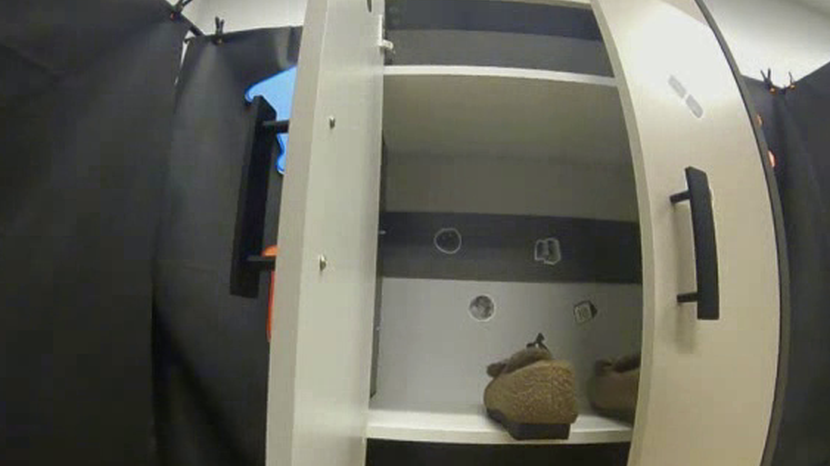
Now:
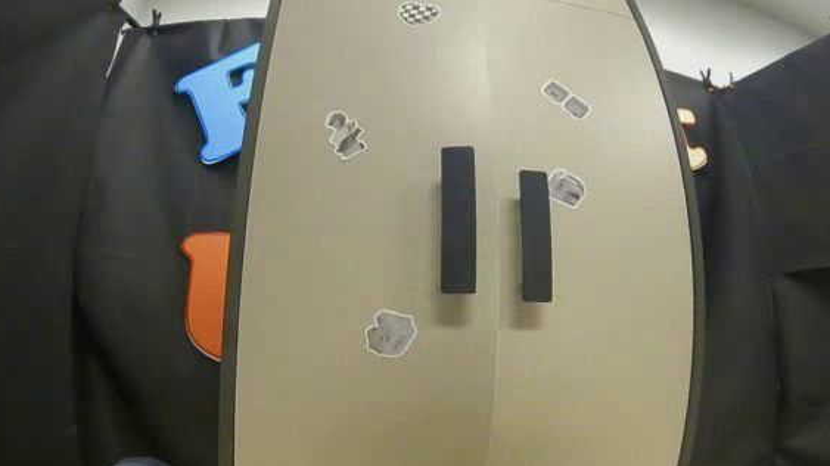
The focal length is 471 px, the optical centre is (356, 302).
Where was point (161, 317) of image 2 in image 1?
[243, 330]
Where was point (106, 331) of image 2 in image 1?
[187, 341]
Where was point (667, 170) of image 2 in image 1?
[742, 173]
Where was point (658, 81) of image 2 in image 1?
[735, 84]
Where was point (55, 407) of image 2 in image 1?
[133, 418]
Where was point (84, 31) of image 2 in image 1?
[150, 41]
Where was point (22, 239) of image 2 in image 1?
[99, 251]
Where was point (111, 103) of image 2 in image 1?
[180, 115]
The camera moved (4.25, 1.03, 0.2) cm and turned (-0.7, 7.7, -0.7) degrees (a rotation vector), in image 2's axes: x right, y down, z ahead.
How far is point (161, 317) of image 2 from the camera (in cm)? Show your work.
Same point in image 1: (243, 330)
Lens distortion: too large to triangulate
Depth by eye ≈ 95.0 cm
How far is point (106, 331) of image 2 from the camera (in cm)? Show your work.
Same point in image 1: (187, 341)
Lens distortion: too large to triangulate
Depth by eye ≈ 93.2 cm
